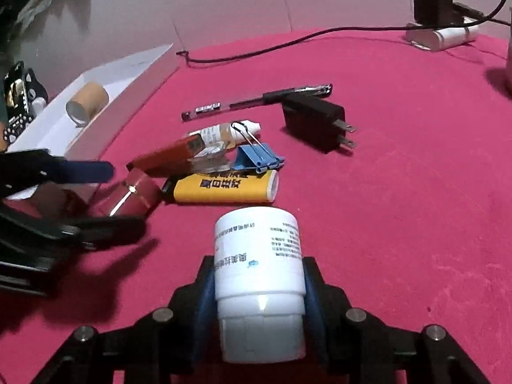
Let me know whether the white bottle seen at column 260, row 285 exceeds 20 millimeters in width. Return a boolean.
true

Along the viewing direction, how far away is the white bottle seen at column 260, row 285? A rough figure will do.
About 91 millimeters from the camera.

